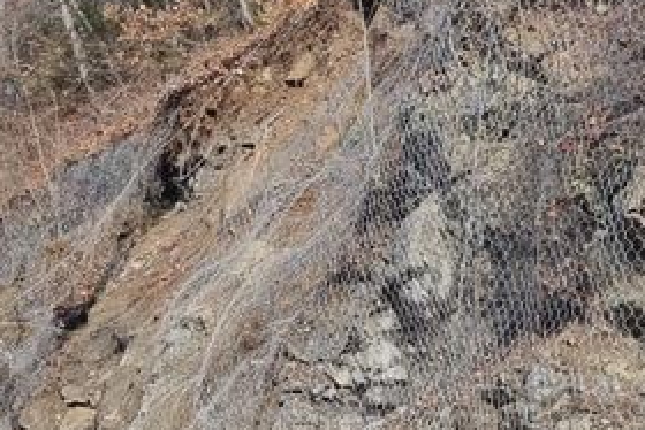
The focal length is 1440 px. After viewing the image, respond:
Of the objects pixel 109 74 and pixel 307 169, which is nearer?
pixel 307 169

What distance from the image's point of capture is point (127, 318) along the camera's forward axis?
45.3 feet

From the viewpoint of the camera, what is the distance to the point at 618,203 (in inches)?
363

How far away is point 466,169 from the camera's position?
413 inches

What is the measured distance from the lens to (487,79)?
10759mm

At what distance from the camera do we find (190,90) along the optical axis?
51.5ft

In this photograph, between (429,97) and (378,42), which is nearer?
(429,97)

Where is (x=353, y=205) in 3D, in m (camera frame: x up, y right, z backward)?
(0.07, 0.25, -11.37)

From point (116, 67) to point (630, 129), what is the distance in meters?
12.6

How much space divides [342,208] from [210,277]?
1721 mm

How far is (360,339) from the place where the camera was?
34.5 feet

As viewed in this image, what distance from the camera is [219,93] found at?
15.2 meters

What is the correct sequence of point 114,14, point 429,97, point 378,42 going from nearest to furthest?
point 429,97 → point 378,42 → point 114,14

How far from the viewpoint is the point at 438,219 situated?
1048 centimetres

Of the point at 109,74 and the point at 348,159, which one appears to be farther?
the point at 109,74

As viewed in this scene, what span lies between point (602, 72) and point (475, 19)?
165 centimetres

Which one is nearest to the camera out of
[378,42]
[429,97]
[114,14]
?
[429,97]

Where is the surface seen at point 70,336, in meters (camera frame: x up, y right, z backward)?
(-1.21, -2.51, -14.43)

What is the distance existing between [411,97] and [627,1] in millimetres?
1980

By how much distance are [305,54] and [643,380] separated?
7.30m

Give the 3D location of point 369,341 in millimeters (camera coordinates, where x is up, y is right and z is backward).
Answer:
(-918, 343, -10461)

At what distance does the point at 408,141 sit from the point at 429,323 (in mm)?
1653

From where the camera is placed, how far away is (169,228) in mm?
14993
